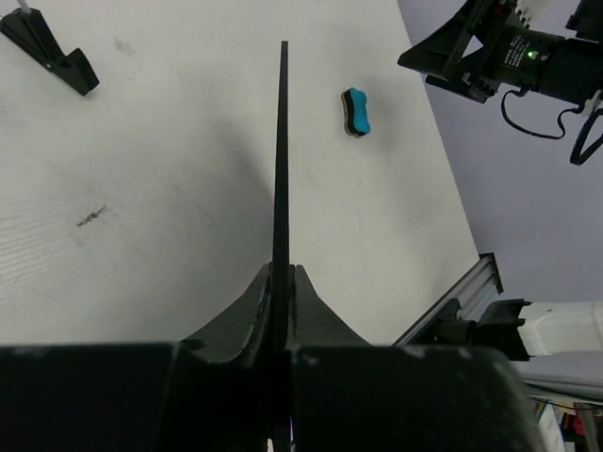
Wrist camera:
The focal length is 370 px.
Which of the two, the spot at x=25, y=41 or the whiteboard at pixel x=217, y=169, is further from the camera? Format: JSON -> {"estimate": "whiteboard at pixel x=217, y=169"}
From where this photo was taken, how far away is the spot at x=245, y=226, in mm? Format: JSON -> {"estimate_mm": 409}
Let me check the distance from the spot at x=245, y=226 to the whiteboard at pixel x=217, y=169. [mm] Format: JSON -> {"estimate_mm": 68}
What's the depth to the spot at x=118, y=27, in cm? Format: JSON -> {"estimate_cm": 35}
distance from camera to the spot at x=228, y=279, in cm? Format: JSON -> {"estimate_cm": 38}
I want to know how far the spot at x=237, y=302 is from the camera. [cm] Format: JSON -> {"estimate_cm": 10}
